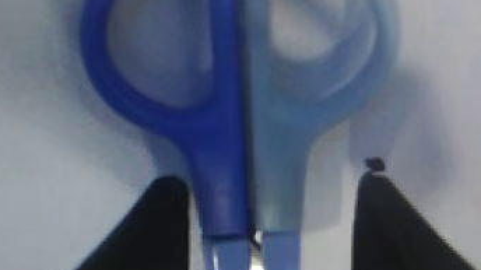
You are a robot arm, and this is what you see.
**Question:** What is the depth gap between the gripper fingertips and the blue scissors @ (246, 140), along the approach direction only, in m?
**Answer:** 0.005 meters

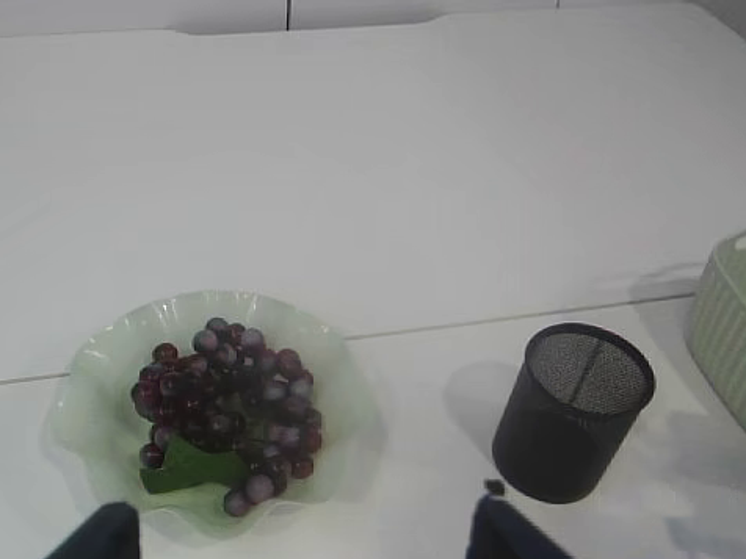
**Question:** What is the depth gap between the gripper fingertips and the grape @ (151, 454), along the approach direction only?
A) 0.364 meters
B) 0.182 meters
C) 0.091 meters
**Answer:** A) 0.364 meters

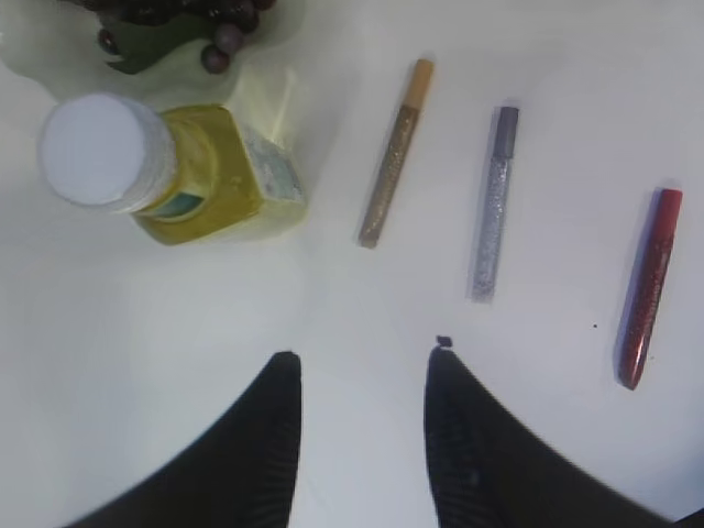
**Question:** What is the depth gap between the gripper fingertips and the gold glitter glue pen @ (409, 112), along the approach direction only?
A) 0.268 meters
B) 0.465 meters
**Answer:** A) 0.268 meters

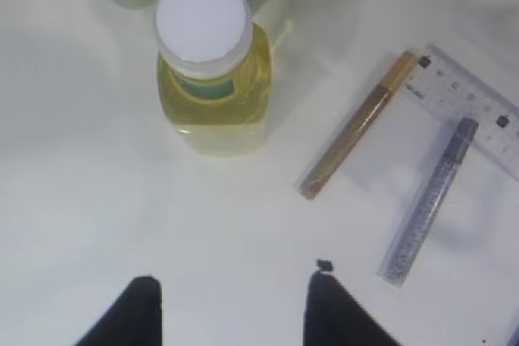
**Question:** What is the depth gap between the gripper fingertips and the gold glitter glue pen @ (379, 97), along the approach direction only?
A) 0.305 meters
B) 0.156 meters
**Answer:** A) 0.305 meters

